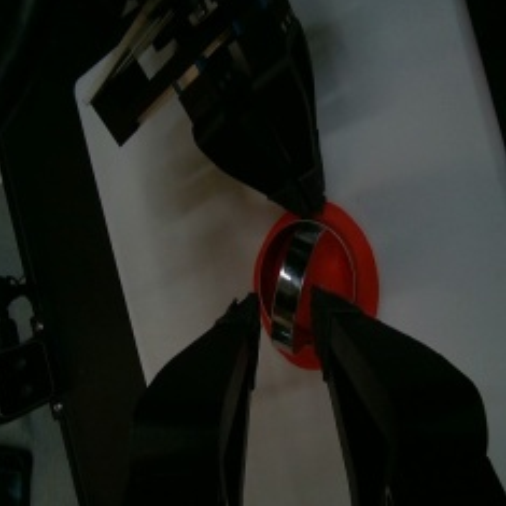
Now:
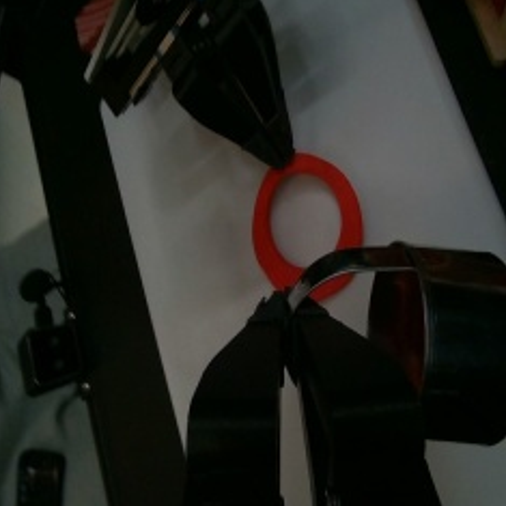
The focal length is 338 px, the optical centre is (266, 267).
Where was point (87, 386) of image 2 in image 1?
[60, 406]
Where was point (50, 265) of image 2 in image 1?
[12, 266]
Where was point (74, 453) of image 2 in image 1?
[43, 452]
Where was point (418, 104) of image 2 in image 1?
[462, 166]
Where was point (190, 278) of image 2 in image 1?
[183, 313]
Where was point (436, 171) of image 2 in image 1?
[473, 245]
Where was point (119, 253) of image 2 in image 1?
[98, 268]
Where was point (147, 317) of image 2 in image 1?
[132, 346]
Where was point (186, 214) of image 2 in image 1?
[180, 239]
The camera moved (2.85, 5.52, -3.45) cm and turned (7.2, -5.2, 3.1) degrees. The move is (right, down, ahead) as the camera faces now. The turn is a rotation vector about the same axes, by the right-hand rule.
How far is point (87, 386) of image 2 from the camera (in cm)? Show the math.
In image 1: (60, 406)
Lens distortion: small, but non-square pixels can throw off triangulation
Depth: about 34.8 cm
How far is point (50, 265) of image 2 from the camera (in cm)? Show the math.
In image 1: (12, 266)
Lens distortion: small
Corrected for the turn = (12, 266) rotated by (-7.2, 5.2, -3.1) degrees = (56, 320)
Disparity in y = 320 - 265 = 55 px
Pixels from centre = 320 - 267 = 53 px
Depth = (focal length * move down - pixels from centre * move ahead) / disparity = (338 * 5.52 - 53 * (-3.45)) / 55 = (1865.76 - (-182.85)) / 55 = 2048.61 / 55 = 37.2 cm
